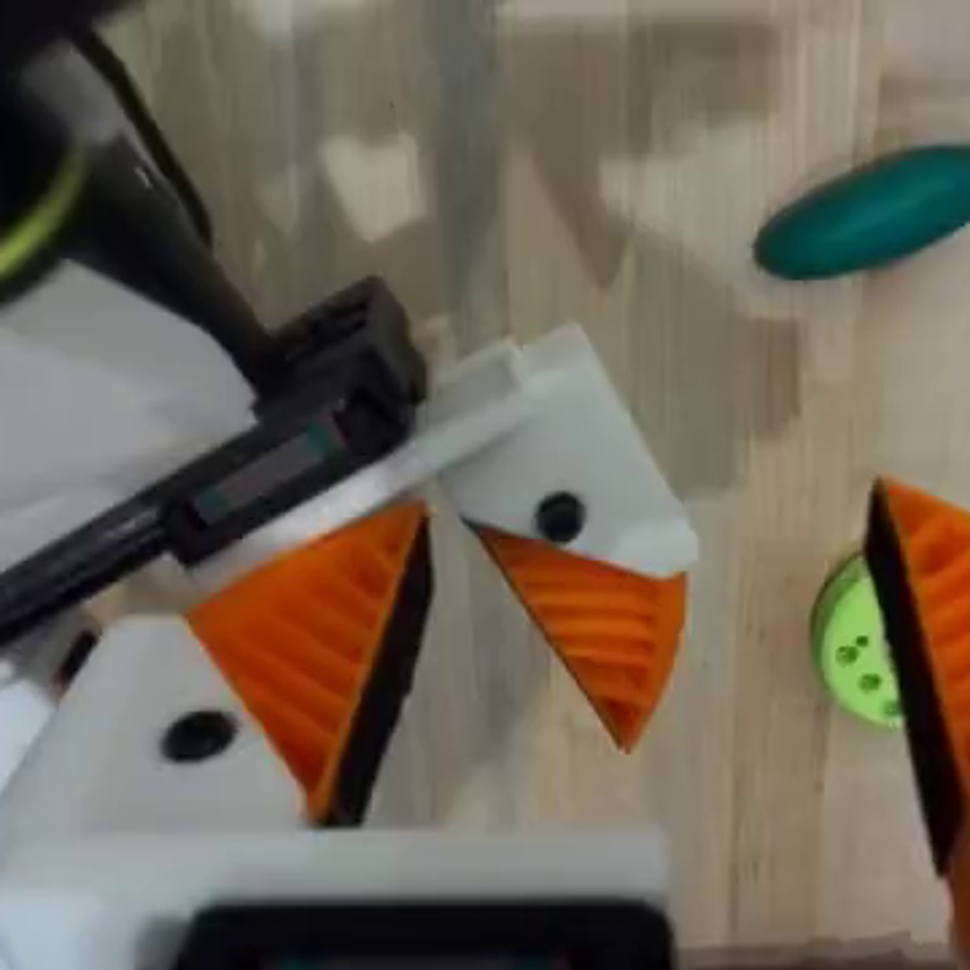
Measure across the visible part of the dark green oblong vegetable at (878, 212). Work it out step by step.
Physical size ~ 3.4 cm
Edges: (859, 168), (898, 256)
Size in pixels = sqrt((898 - 859)**2 + (256 - 168)**2) = 96 px
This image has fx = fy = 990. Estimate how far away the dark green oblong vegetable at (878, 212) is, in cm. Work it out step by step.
Depth = focal length * physical size / size in pixels = 990 * 3.4 / 96 = 35.1 cm
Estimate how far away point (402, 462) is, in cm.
18.1
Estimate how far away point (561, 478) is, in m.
0.199
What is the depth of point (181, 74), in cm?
32.7
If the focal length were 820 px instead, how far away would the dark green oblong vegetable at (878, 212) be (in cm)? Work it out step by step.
Depth = focal length * physical size / size in pixels = 820 * 3.4 / 96 = 29.0 cm
